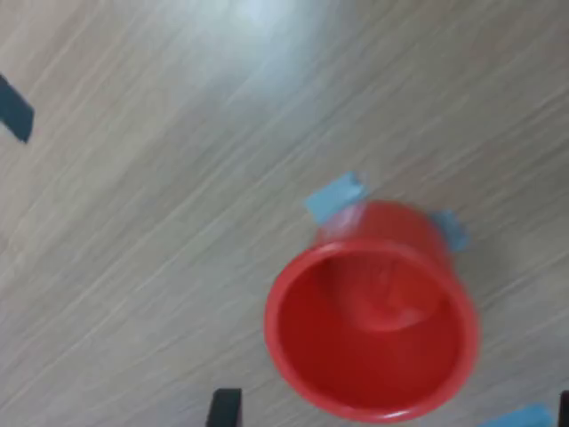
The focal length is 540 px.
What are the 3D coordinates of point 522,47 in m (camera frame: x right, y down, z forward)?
(0.109, -0.076, 0.250)

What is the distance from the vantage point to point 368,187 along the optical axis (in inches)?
11.55

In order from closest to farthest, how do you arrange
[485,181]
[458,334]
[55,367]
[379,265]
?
1. [458,334]
2. [485,181]
3. [379,265]
4. [55,367]

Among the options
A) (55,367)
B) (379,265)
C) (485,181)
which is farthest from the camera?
(55,367)

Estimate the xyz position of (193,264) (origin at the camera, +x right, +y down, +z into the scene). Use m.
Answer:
(-0.056, 0.031, 0.339)

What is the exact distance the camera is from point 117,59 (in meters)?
0.299

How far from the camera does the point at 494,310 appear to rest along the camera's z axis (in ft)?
0.999

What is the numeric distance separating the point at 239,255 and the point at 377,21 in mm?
153

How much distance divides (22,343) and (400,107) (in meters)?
0.315

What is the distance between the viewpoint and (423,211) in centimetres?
29.1

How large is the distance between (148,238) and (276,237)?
8.3cm

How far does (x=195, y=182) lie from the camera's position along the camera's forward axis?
1.039 ft

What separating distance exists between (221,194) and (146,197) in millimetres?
48

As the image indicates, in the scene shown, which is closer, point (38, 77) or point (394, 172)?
point (394, 172)

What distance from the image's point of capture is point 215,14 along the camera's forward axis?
0.909 feet

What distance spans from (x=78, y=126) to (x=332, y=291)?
17.7 cm

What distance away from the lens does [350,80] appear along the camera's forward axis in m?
0.274

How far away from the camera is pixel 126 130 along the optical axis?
0.314 m

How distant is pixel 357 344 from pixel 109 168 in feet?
0.584

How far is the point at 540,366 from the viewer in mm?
311

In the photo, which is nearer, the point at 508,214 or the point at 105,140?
the point at 508,214

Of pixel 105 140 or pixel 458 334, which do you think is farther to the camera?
pixel 105 140

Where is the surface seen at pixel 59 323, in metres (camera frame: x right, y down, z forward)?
(-0.157, 0.076, 0.383)
